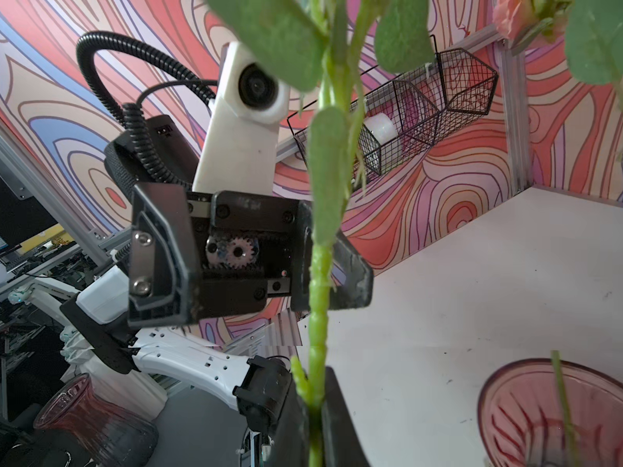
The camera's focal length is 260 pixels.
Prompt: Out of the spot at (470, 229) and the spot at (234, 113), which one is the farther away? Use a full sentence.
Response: Depth comparison of the spot at (470, 229) and the spot at (234, 113): the farther is the spot at (470, 229).

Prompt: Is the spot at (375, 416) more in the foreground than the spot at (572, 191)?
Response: Yes.

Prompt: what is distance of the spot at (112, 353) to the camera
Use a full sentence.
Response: As far as I can tell, the spot at (112, 353) is 382 mm from the camera.

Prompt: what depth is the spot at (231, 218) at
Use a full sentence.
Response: The spot at (231, 218) has a depth from the camera of 148 mm.

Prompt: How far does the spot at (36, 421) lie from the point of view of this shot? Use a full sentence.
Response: From where the picture was taken, the spot at (36, 421) is about 454 mm away.

